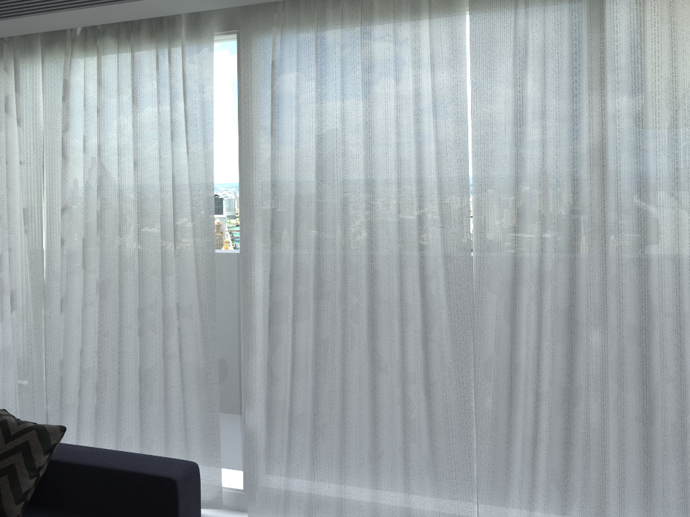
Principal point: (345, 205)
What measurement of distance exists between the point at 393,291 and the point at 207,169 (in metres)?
1.14

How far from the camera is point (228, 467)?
10.3ft

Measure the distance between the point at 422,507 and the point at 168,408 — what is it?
4.54 ft

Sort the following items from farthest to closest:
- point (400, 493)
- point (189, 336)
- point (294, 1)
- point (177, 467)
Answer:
point (189, 336) → point (294, 1) → point (400, 493) → point (177, 467)

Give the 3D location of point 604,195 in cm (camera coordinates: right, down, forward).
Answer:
(106, -4, 242)

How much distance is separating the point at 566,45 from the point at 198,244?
198 centimetres

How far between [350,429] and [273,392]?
404mm

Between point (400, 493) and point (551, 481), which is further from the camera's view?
point (400, 493)

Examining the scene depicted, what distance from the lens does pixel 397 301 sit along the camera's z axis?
8.86 feet

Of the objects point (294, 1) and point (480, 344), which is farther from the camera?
point (294, 1)

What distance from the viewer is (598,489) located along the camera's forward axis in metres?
2.43

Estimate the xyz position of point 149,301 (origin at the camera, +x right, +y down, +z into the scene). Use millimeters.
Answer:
(-1039, 514, 3170)

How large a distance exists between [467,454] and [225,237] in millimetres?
1588

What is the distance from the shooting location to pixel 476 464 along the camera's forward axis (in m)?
2.59

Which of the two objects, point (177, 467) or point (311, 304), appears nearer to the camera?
point (177, 467)

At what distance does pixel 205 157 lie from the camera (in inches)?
120

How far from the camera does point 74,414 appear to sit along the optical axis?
11.0ft

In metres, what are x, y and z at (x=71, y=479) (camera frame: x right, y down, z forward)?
(-1.16, 1.17, 2.53)

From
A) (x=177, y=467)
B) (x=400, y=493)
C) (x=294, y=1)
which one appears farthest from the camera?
(x=294, y=1)

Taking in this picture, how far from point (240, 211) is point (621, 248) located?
1804mm

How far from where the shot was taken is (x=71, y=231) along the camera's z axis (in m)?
3.31

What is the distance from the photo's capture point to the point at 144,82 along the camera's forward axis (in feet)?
10.4

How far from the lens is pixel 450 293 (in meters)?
2.62
